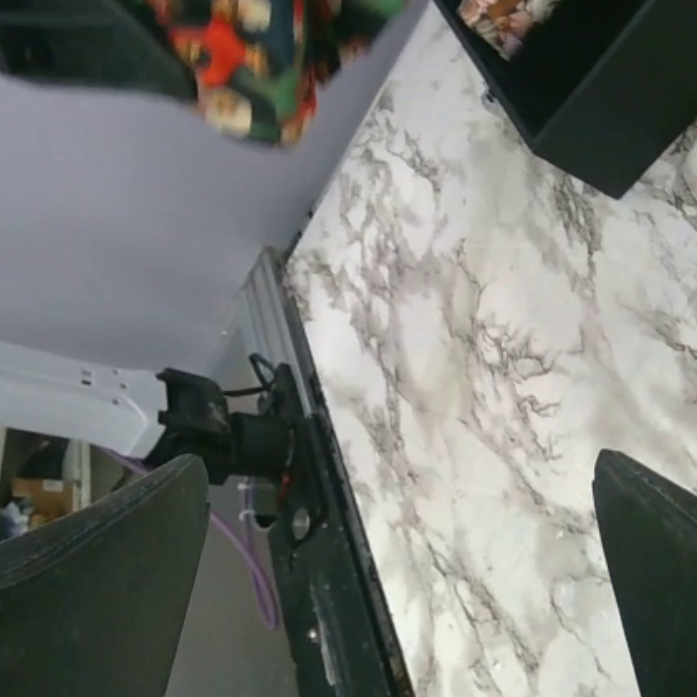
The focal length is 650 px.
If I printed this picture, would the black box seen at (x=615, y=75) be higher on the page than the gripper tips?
yes

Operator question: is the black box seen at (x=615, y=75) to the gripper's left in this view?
no

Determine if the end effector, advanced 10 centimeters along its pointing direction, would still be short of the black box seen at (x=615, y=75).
yes

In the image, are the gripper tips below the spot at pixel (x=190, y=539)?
no

